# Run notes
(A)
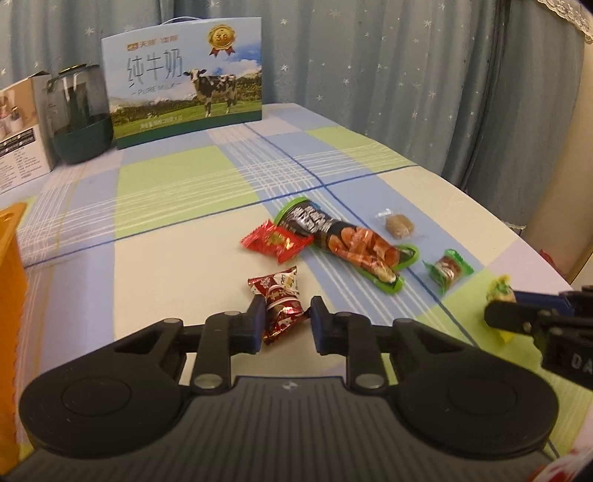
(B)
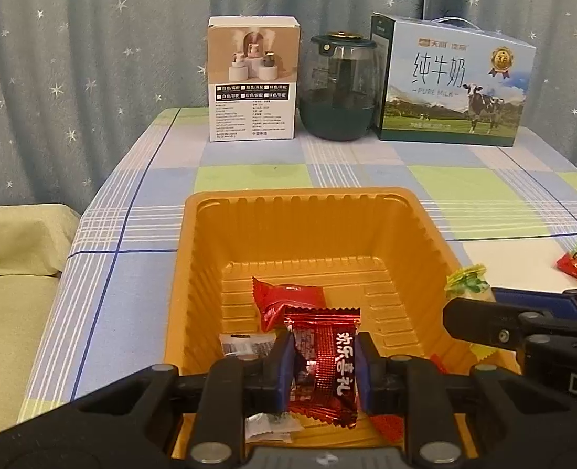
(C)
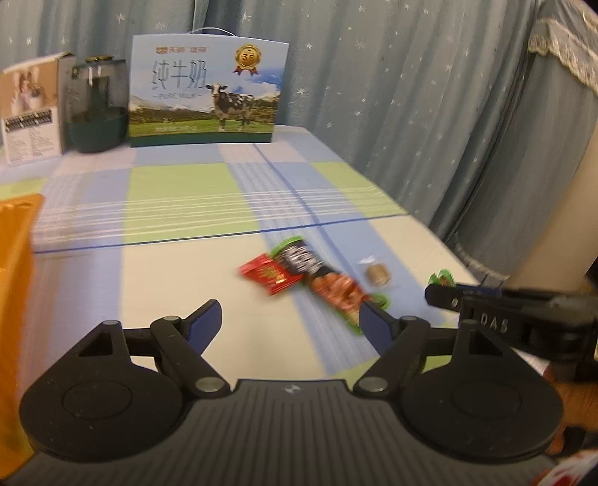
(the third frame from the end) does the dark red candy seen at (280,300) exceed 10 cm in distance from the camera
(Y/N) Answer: Y
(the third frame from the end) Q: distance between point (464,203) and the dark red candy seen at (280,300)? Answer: The distance is about 26.7 cm.
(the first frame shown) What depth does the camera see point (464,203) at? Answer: Depth: 28.9 cm.
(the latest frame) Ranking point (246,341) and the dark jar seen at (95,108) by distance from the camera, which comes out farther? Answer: The dark jar seen at (95,108) is more distant.
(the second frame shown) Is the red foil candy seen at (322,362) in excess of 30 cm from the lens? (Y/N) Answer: N
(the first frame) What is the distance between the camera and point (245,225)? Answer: Roughly 24.3 cm.
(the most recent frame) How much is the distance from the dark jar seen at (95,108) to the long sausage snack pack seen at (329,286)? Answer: Around 46.3 cm, point to point.
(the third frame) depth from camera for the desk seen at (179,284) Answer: Roughly 22.7 cm.
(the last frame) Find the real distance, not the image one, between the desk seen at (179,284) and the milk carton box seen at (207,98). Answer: My estimate is 35.2 cm.
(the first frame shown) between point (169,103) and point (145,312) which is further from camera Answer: That's point (169,103).
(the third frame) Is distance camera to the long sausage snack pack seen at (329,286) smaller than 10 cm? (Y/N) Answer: N
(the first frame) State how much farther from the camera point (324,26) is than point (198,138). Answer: That's about 17.6 cm.
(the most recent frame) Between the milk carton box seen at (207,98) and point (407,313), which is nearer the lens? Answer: Point (407,313), it seems.
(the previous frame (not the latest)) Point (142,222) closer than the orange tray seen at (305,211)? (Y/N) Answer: N
